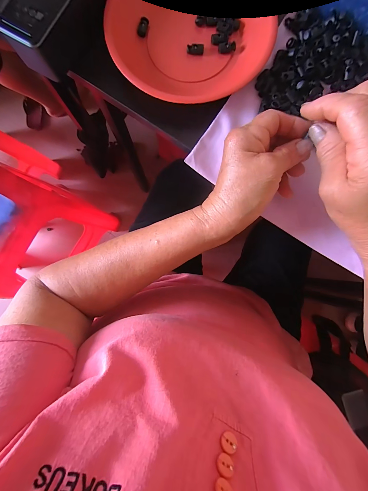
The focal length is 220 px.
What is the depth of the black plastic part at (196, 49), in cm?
26.8
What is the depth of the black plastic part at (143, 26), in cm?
27.3
